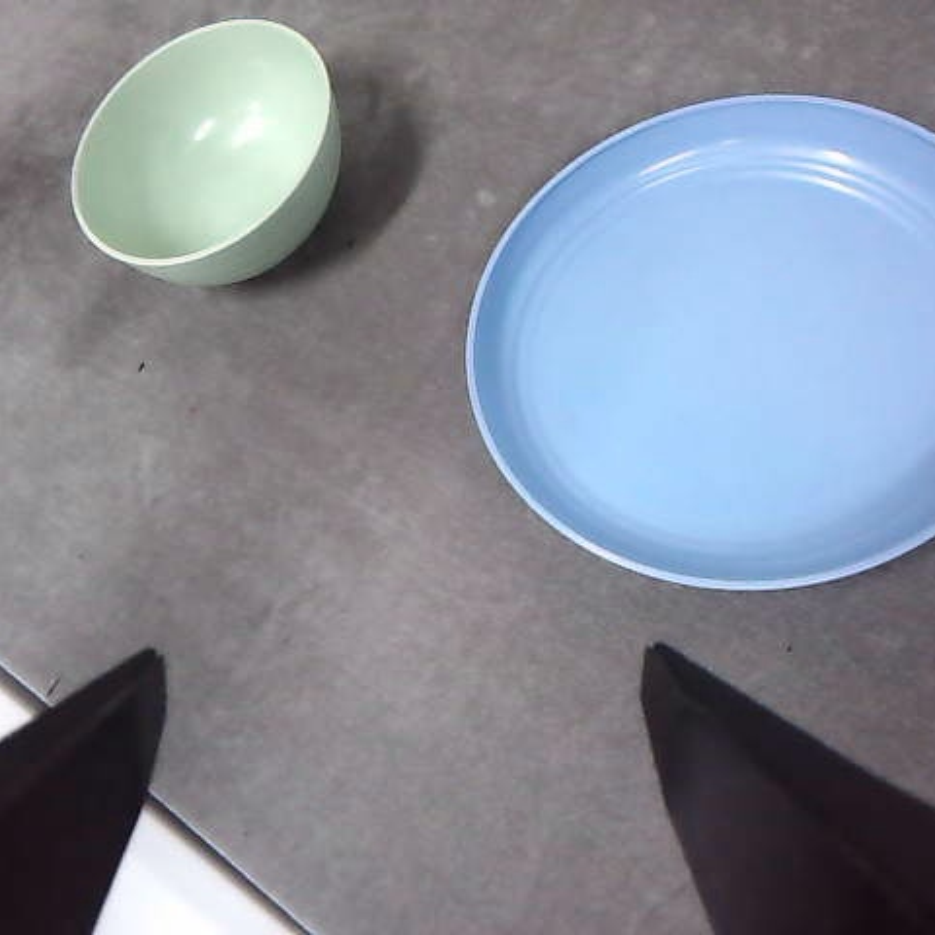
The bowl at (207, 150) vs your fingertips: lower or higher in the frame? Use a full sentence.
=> The bowl at (207, 150) is higher in the frame.
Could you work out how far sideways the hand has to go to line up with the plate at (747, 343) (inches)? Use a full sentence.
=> The left/right gap between the gripper fingers and the plate at (747, 343) measures 5.3 inches to the right.
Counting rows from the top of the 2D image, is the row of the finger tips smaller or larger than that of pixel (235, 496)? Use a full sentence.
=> The row number is larger for the finger tips.
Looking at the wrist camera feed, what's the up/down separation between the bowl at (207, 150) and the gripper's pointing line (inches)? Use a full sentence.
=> In the wrist camera image, the vertical offset of the bowl at (207, 150) from the gripper's pointing line is 2.3 inches up.
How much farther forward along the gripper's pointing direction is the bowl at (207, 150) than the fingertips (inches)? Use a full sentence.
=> To be level with the bowl at (207, 150), the gripper must still advance 15.4 inches.
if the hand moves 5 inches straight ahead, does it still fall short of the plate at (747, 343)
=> yes
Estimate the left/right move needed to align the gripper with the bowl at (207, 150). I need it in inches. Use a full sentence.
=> The left-right offset of the bowl at (207, 150) with respect to the end effector is 4.1 inches to the left.
